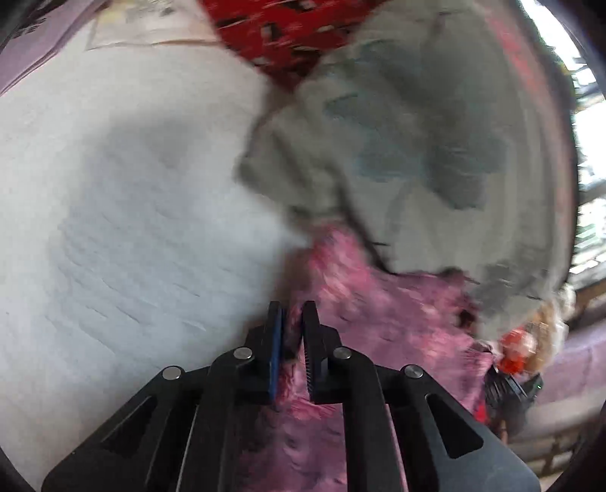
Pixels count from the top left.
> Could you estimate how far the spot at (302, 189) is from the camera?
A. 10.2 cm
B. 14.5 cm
B
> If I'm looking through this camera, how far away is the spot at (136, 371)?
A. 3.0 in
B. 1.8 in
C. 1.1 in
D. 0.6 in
A
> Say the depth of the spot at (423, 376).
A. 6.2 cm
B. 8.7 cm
A
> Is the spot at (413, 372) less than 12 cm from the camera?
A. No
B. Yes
B
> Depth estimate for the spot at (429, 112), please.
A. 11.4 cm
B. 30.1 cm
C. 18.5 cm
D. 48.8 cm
A
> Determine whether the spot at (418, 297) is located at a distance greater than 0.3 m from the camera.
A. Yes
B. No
B
